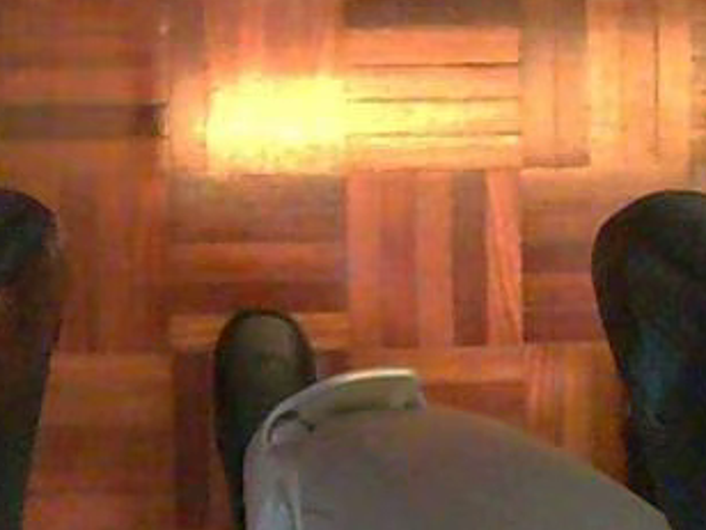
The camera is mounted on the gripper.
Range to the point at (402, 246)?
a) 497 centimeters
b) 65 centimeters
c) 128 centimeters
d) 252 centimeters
b) 65 centimeters
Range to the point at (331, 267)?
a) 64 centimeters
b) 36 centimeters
a) 64 centimeters
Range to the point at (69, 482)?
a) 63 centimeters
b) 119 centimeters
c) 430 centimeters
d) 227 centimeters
a) 63 centimeters
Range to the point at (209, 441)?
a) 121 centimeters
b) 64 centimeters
b) 64 centimeters
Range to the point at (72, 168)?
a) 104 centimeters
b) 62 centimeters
b) 62 centimeters
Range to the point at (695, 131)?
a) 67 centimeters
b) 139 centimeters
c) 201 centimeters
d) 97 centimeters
a) 67 centimeters
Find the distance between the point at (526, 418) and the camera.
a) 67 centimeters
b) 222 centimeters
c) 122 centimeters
a) 67 centimeters
